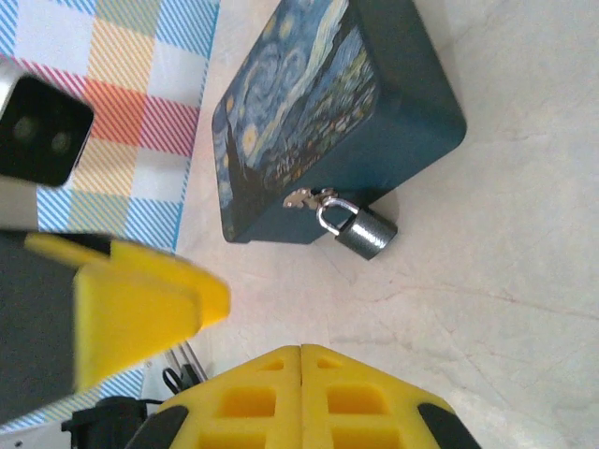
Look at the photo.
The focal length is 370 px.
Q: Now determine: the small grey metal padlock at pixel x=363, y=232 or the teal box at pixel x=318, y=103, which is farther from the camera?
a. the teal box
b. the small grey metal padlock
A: b
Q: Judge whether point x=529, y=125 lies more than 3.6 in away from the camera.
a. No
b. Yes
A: b
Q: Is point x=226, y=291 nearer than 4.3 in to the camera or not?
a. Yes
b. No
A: b
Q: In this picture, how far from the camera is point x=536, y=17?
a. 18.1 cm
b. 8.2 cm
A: a
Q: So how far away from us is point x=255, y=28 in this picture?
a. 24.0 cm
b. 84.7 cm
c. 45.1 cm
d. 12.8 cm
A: c
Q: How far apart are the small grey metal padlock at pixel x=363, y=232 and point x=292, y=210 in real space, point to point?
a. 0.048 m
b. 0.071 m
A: a
